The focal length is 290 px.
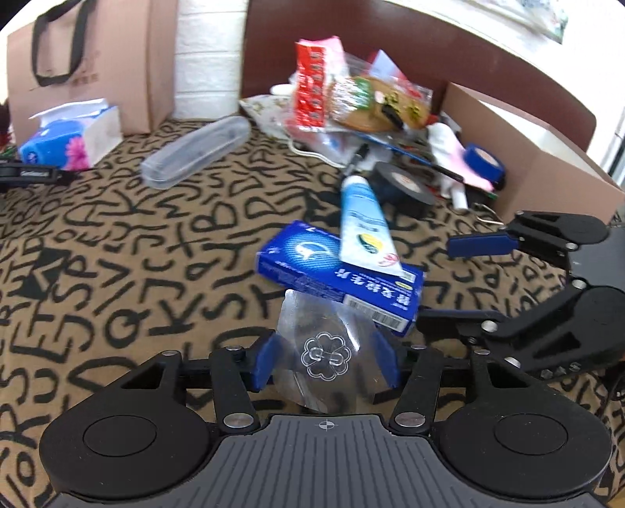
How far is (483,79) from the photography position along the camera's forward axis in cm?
42.0

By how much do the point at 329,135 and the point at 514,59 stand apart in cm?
46.1

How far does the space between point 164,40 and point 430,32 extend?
44.4 cm

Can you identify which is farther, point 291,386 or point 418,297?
point 418,297

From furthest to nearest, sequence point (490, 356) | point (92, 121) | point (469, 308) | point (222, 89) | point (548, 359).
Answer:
1. point (222, 89)
2. point (92, 121)
3. point (469, 308)
4. point (548, 359)
5. point (490, 356)

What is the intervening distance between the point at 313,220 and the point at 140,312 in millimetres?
165

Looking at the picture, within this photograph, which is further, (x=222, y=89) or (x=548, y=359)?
(x=222, y=89)

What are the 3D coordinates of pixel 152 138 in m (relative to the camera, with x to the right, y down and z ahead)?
(-0.249, -0.184, 0.342)

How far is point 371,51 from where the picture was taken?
0.391 metres

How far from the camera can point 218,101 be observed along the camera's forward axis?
442 mm

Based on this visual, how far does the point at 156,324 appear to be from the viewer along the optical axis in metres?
0.164

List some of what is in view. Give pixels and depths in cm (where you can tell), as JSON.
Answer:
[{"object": "cardboard box", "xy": [547, 164], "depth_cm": 26.0}, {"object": "tissue pack", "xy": [70, 137]}, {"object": "light-blue tube", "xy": [363, 227], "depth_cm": 22.5}, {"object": "blue box", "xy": [340, 278], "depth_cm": 19.1}, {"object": "clear case", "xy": [195, 152]}, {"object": "paper bag", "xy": [90, 63]}]

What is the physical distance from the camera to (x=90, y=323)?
150 millimetres

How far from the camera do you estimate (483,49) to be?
375mm

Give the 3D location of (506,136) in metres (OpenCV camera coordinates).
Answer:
(0.241, -0.170, 0.302)

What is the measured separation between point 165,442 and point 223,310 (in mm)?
137

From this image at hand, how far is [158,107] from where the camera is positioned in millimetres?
352

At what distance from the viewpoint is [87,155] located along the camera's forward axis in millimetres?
256
